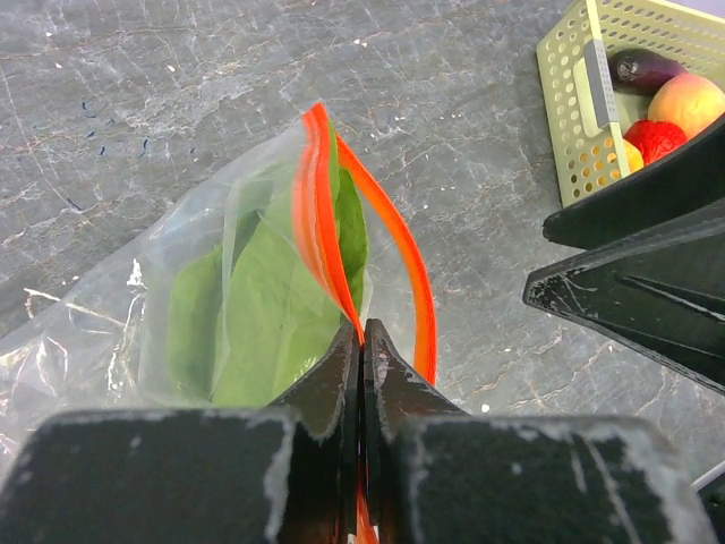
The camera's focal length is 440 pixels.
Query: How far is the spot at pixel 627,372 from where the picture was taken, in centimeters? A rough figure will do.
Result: 43 cm
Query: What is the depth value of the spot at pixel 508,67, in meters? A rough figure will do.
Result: 0.46 m
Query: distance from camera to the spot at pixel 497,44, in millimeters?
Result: 458 mm
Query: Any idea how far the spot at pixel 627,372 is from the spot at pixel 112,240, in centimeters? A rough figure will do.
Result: 46 cm
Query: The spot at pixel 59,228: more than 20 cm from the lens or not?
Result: Yes
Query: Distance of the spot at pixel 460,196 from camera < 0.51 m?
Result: Yes
